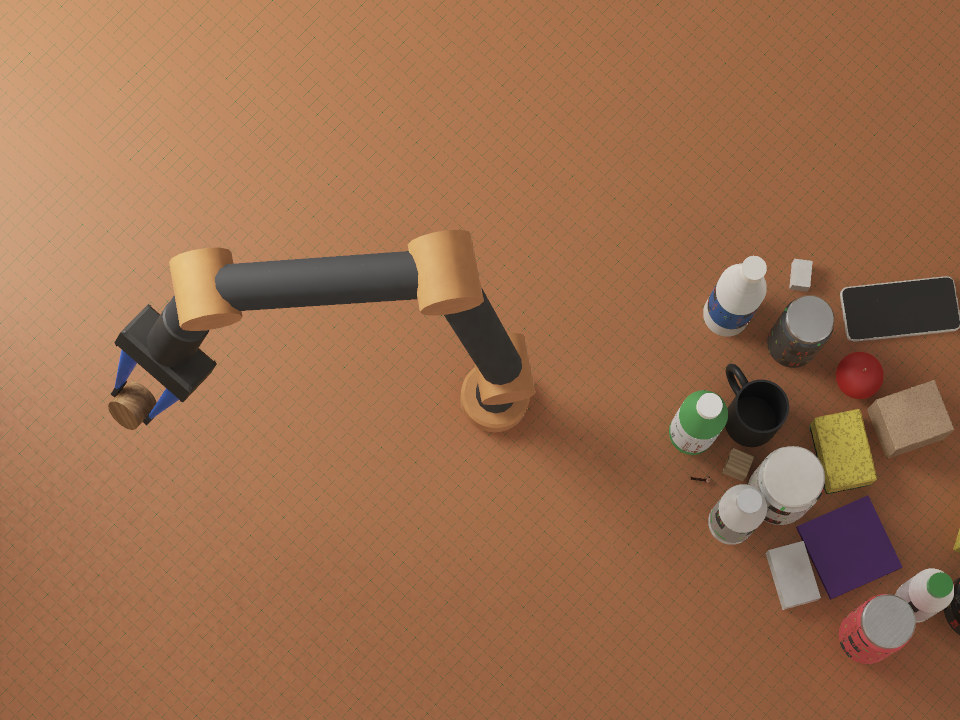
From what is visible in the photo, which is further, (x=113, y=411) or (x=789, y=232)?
(x=789, y=232)

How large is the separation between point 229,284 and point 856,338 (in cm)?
100.4

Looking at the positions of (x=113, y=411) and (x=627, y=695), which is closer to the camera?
(x=113, y=411)

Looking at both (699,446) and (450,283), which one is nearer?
(450,283)

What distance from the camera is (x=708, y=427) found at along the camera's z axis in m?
3.41

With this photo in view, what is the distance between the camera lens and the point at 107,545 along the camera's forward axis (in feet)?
11.39

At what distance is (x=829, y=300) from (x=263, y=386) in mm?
734

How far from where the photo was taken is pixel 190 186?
140.99 inches

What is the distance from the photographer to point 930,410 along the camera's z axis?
3509 mm

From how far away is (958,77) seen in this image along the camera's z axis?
3.68m

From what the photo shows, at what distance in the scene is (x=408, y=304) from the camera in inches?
140.28

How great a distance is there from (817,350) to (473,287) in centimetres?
79.0

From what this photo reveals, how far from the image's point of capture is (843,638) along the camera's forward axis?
11.375ft

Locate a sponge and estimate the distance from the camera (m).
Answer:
(843, 451), 3.512 m

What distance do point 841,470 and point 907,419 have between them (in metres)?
0.10

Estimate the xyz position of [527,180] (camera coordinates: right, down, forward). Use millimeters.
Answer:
(61, -231, 3609)

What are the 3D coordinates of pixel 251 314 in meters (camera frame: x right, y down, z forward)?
(-0.290, -0.058, 3.548)

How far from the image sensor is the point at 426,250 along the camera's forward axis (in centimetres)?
283.5
